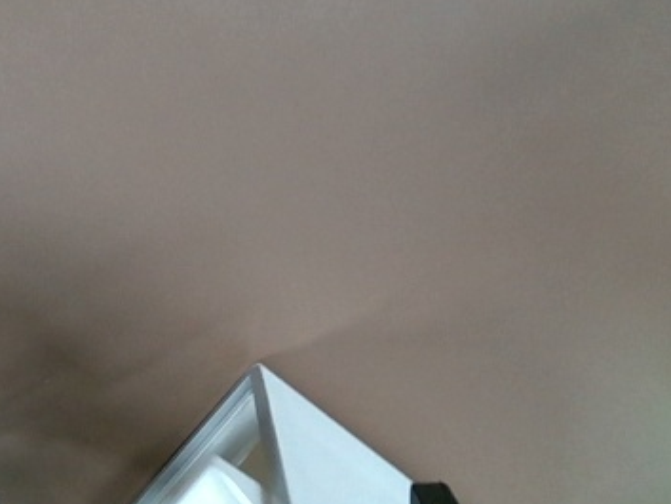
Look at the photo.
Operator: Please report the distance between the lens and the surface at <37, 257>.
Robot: Roughly 508mm.
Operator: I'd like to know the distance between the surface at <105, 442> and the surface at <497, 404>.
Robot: The distance is about 311mm.
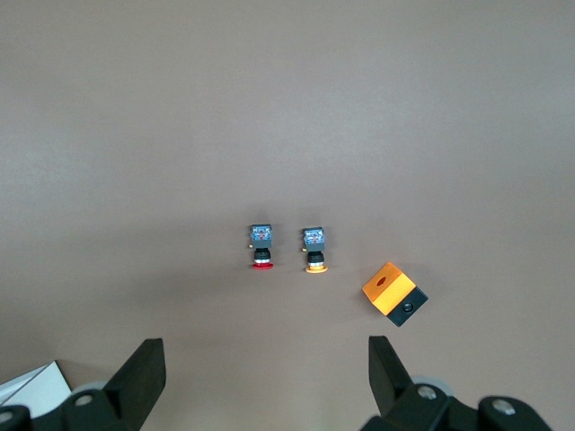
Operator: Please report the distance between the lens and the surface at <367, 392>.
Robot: Roughly 675mm.
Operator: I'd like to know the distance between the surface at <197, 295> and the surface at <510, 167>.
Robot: The distance is about 616mm.
